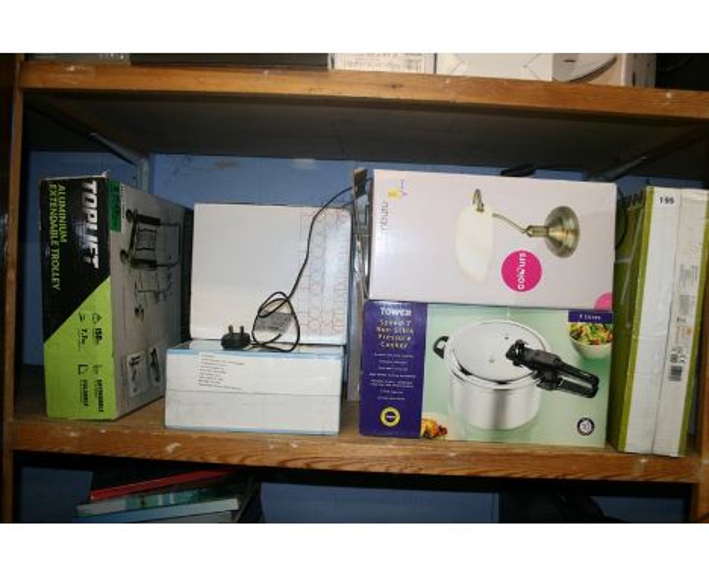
> How big is the boxed pressure cooker near <487, 374> along its longest side?
My estimate is 43.0 centimetres.
> How big is the green box near <109, 294> along its longest side?
My estimate is 42.4 centimetres.
> How big is the white flat box near <490, 241> along its longest side?
My estimate is 41.7 centimetres.
